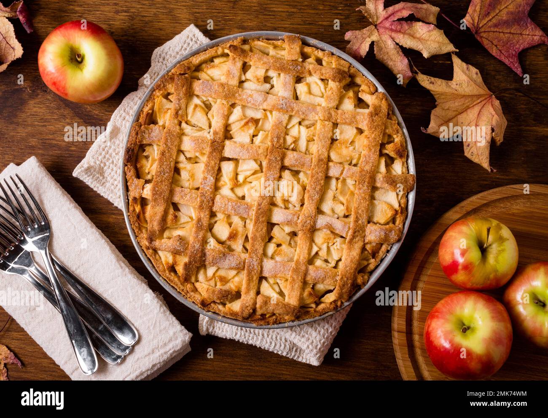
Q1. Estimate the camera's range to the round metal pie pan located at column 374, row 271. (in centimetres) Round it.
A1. Around 55 cm.

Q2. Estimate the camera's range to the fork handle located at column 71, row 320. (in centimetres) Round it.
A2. Around 58 cm.

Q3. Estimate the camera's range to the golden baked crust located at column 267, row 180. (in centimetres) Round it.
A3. Around 54 cm.

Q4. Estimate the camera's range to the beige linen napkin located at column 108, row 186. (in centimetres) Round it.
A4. Around 60 cm.

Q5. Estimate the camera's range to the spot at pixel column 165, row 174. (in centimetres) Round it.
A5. Around 54 cm.

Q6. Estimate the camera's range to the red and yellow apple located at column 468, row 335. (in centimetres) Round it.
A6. Around 54 cm.

